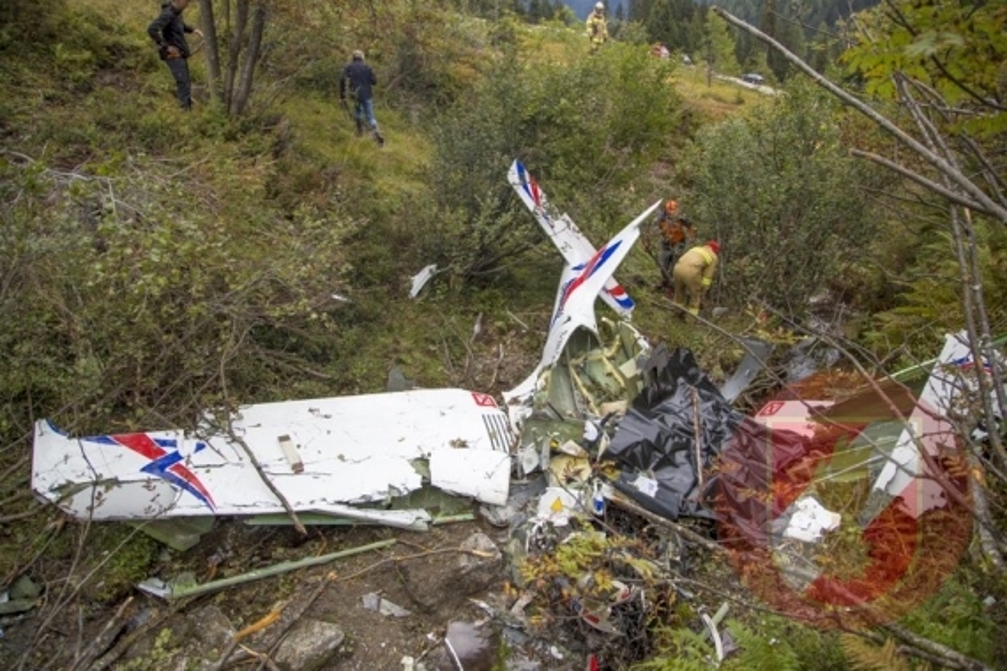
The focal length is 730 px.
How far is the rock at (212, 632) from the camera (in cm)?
431.6
